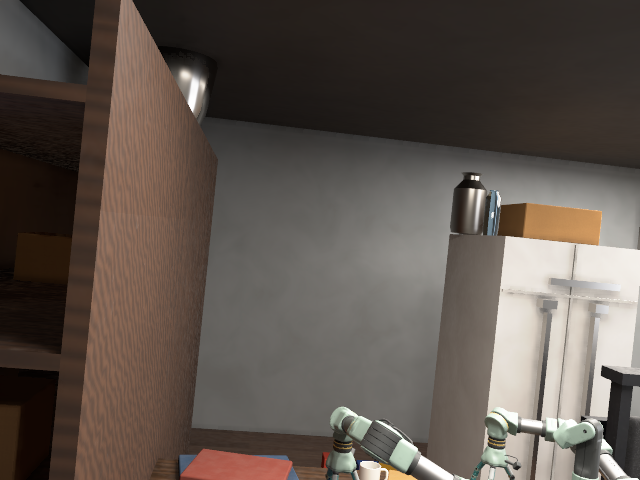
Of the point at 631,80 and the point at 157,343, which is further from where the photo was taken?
the point at 631,80

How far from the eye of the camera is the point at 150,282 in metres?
1.952

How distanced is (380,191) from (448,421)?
81.43 inches

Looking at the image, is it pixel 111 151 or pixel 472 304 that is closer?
pixel 111 151

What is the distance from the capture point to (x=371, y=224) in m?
5.355

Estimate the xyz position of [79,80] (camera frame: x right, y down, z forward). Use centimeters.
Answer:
(-145.5, -96.5, 365.4)

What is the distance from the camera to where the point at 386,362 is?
17.704 ft

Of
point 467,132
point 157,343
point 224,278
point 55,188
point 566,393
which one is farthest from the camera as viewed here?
point 224,278

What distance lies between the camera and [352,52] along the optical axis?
2.954 meters

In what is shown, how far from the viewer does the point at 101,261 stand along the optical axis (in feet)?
4.213

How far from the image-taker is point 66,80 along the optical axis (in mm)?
3420

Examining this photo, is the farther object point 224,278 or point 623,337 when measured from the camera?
point 224,278

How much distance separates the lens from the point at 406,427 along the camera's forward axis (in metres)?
5.429

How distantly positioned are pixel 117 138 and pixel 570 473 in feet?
11.416

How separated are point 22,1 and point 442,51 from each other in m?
1.909

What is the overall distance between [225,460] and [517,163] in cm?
403.1

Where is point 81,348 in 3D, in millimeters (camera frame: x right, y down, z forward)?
(-488, 222, 1235)

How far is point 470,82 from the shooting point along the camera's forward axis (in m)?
3.274

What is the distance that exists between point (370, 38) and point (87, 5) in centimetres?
126.0

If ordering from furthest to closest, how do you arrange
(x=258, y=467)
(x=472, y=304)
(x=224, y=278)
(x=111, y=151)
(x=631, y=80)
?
(x=224, y=278) > (x=472, y=304) > (x=631, y=80) > (x=258, y=467) > (x=111, y=151)

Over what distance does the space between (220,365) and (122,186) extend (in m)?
4.034

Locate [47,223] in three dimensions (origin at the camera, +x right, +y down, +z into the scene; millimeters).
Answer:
(-1428, -86, 3166)

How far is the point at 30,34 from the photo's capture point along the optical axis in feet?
9.346
